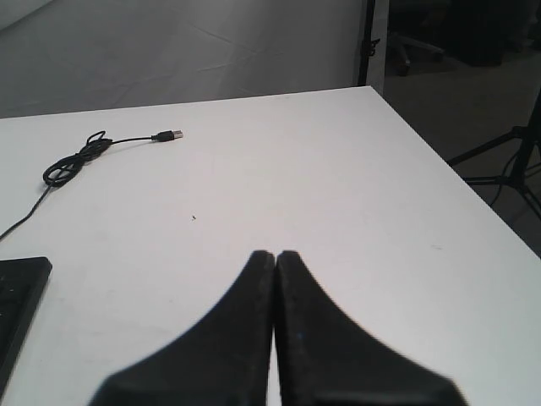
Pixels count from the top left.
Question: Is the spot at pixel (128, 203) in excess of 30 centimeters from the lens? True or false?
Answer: True.

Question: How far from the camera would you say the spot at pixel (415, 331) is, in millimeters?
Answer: 297 millimeters.

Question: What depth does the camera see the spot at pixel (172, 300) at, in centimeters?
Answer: 32.7 centimeters.

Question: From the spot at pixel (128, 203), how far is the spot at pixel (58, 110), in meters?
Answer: 0.590 meters.

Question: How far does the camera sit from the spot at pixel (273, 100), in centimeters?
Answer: 64.8 centimeters.

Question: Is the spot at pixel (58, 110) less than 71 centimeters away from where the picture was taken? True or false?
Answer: False.

